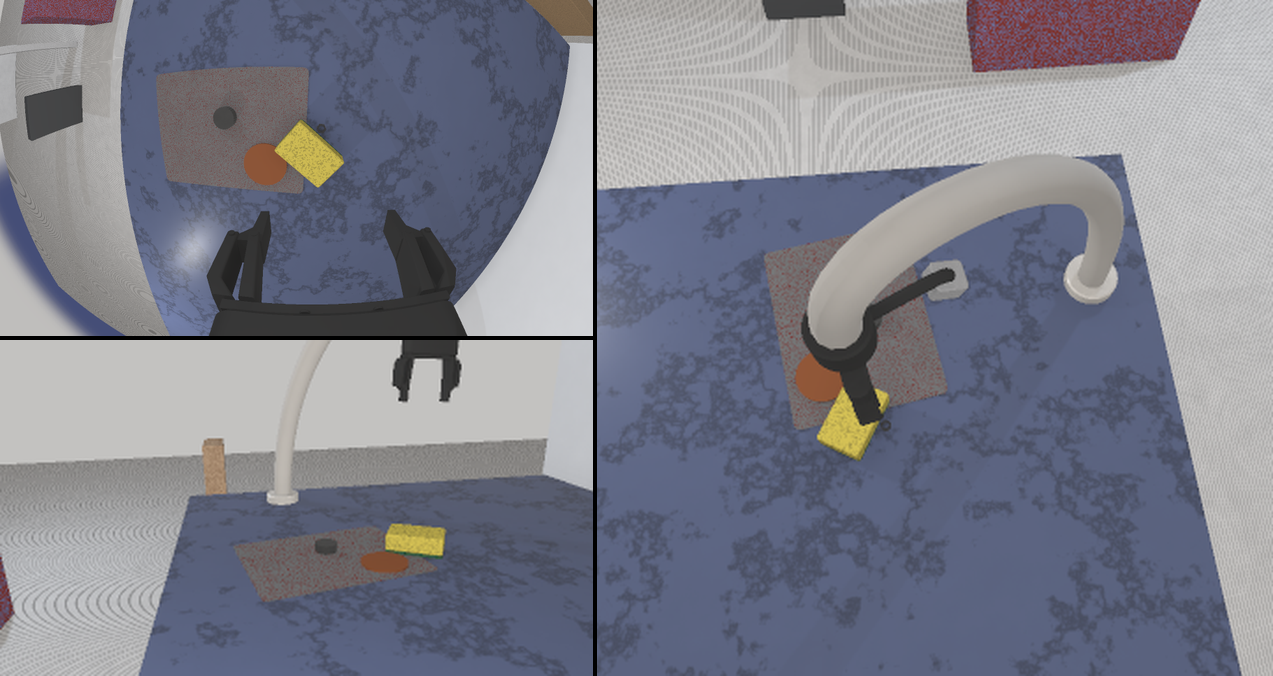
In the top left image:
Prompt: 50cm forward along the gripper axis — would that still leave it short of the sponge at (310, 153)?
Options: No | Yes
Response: No

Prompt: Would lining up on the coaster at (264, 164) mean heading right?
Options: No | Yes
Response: No

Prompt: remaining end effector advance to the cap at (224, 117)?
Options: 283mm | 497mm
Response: 283mm

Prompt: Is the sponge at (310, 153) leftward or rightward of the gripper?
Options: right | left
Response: left

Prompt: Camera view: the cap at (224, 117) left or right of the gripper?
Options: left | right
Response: left

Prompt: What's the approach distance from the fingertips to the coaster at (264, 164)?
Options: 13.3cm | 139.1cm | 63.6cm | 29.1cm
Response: 29.1cm

